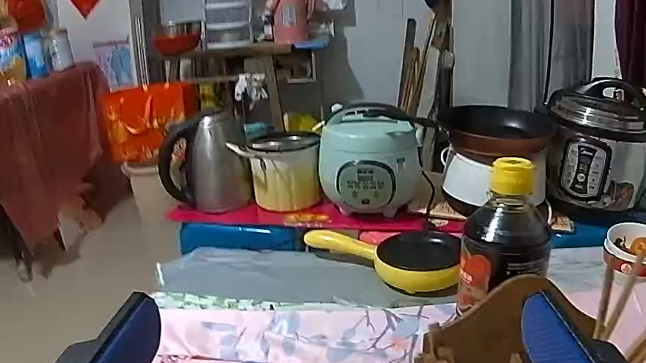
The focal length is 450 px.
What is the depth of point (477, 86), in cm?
219.7
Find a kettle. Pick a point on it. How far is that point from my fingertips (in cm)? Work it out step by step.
Where the fingertips would meet: pixel (342, 287), depth ≈ 13.1 cm
Kettle: pixel (216, 175), depth ≈ 97.4 cm
Forward = object depth − fingertip depth = 97.4 − 13.1 = 84.3 cm
Right of the fingertips ≈ -28.0 cm
Down from the fingertips ≈ -2.3 cm
Straight-line distance = √(forward² + right² + down²) = √(84.3² + (-28.0)² + (-2.3)²) = 88.9 cm
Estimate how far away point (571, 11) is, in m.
2.005
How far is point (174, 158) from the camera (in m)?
1.028
